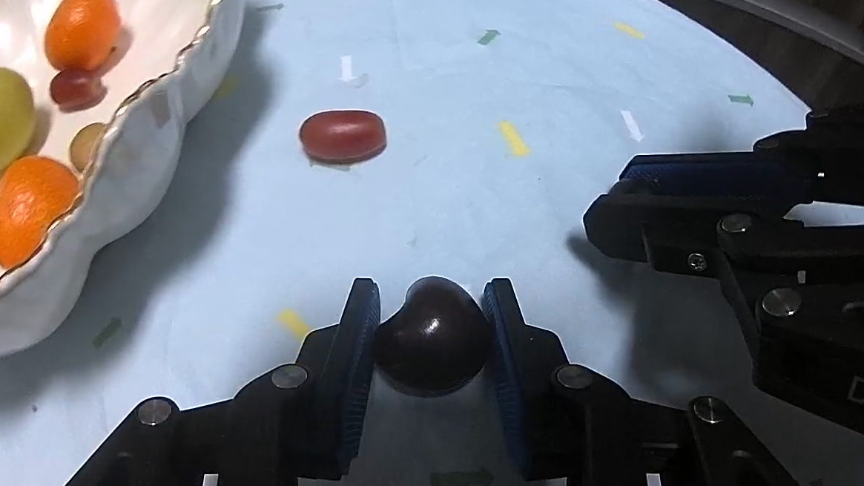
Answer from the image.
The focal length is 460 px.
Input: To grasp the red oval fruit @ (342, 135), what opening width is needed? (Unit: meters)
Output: 0.019m
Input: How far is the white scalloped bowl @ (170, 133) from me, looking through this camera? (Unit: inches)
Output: 4.3in
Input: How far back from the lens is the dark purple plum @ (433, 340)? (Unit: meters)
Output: 0.100m
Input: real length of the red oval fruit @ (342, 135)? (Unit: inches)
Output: 1.2in
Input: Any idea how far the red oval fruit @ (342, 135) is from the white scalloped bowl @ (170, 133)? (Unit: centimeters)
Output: 6.0cm
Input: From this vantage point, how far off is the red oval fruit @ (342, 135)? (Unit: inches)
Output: 6.0in
